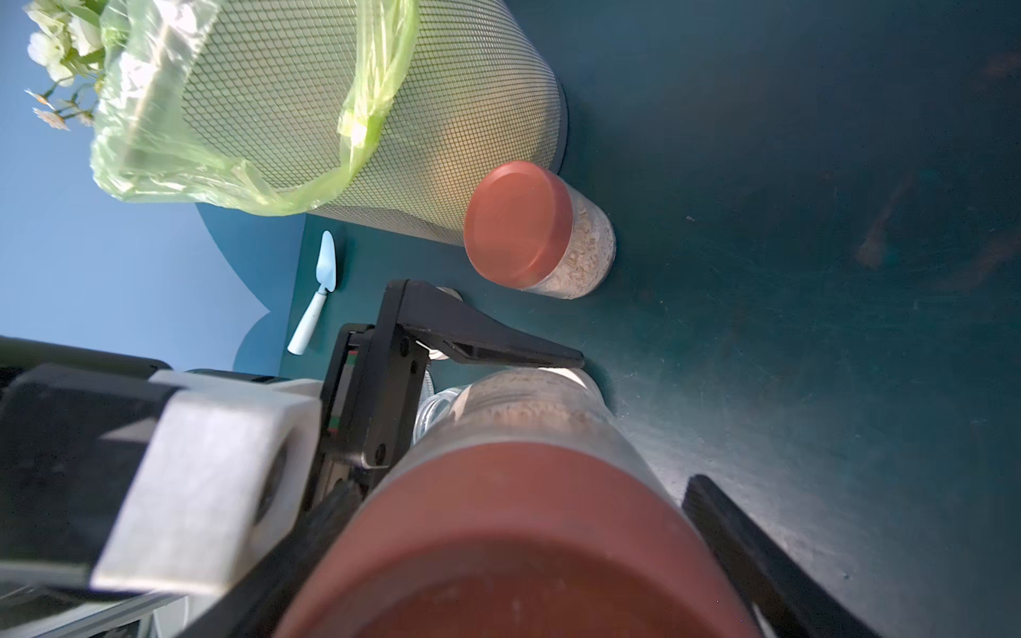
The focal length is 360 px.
- How long do you think the jar at (540, 244) is in inches? Leave out the unit.
= 4.8
- depth of the jar at (540, 244)
Measure in inches. Leave out the unit.
= 9.0
- Need the closer of the green plastic bag at (154, 162) and the lid at (519, 220) to the camera.
= green plastic bag
